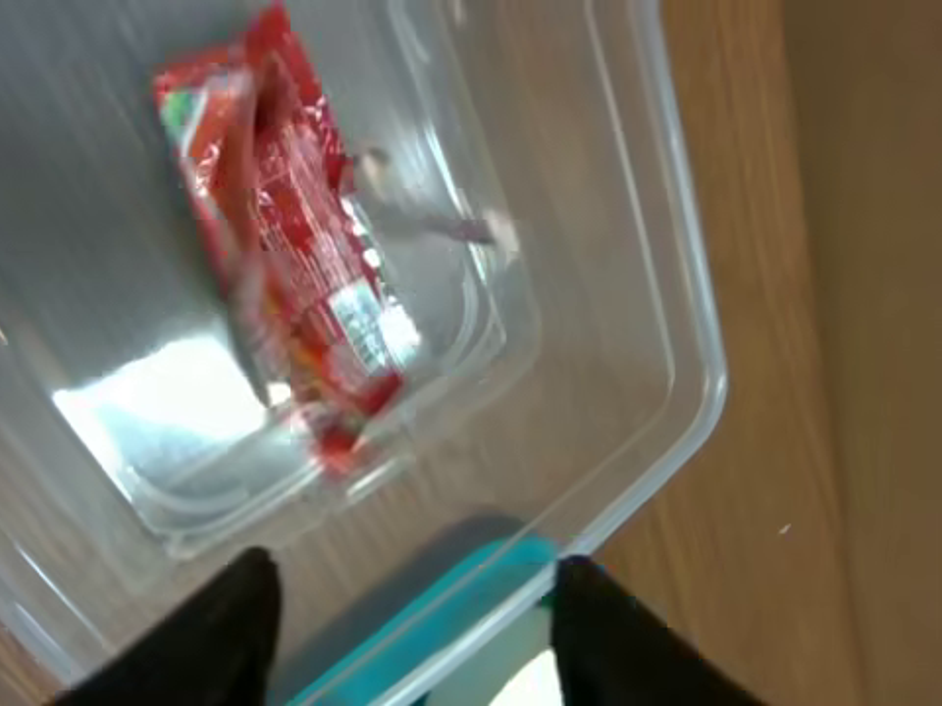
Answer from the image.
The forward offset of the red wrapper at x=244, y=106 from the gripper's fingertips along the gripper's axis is 5.3 inches.
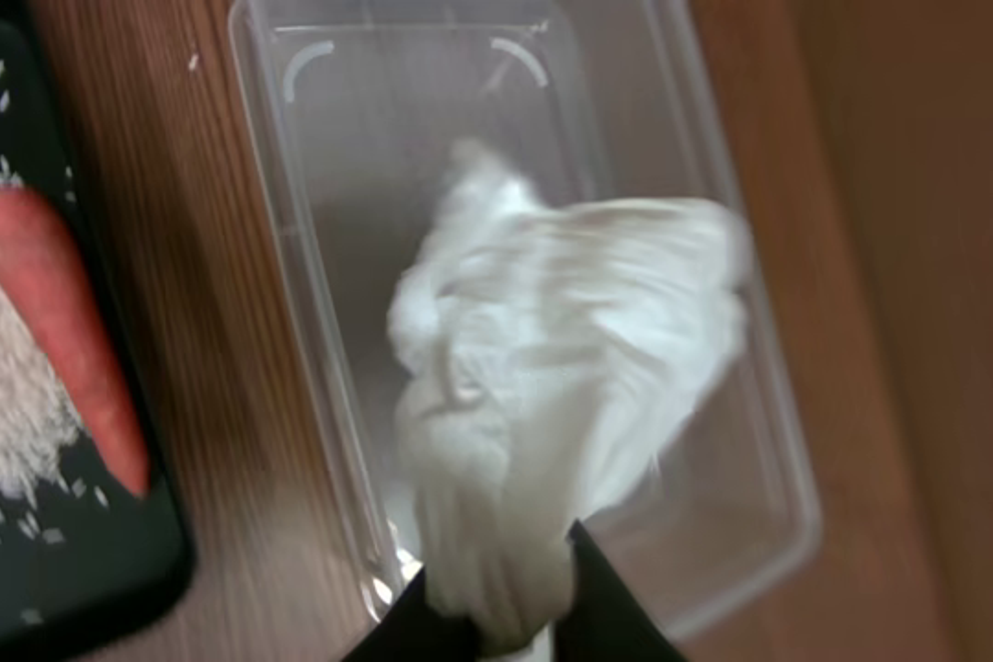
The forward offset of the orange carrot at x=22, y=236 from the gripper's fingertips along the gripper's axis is 5.8 inches.
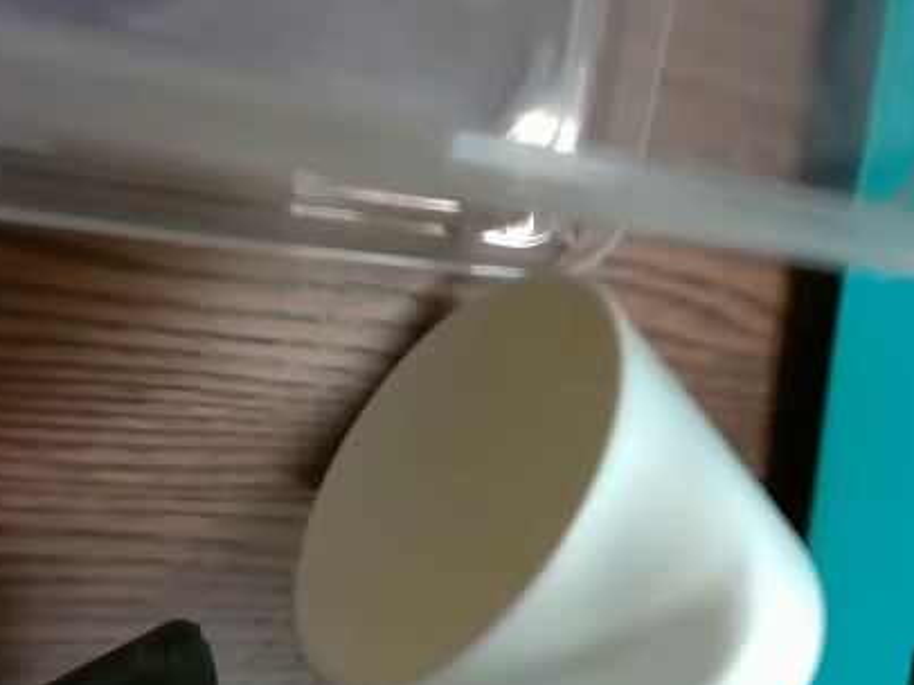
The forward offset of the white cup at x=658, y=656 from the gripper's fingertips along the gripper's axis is 0.4 inches.
